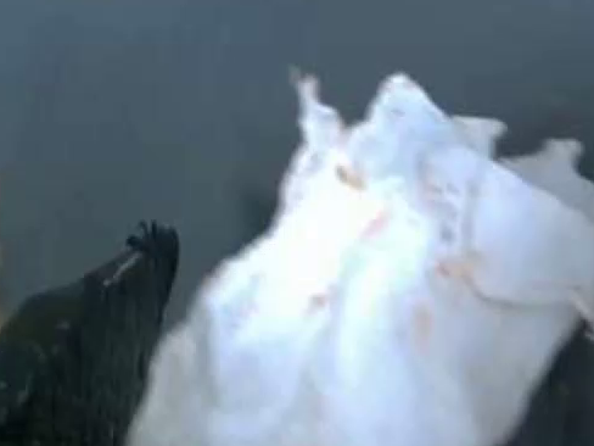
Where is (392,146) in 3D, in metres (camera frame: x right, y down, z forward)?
(0.023, -0.014, 0.139)

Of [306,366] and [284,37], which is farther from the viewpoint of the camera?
[284,37]

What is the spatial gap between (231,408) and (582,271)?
8.1 cm

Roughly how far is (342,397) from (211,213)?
6.3 centimetres

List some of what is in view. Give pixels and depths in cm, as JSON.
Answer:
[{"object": "dark grey mat", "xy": [157, 54], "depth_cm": 18.2}, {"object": "crumpled white napkin", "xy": [377, 308], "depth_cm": 11.2}]

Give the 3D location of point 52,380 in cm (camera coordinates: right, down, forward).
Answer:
(-3.3, 1.6, 8.5)

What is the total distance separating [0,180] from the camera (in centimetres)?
16.2

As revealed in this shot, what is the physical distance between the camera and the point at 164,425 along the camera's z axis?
0.363 ft

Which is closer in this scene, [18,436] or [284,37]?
[18,436]

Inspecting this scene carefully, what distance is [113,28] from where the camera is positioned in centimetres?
18.7

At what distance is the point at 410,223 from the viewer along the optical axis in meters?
0.122

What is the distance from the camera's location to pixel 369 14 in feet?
0.624

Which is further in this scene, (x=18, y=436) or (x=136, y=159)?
(x=136, y=159)

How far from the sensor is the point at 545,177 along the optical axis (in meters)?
0.151

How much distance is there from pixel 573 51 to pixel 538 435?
0.334 feet

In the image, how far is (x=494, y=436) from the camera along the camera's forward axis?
11.6 centimetres

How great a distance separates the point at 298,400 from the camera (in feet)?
0.346

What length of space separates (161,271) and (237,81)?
0.226 ft
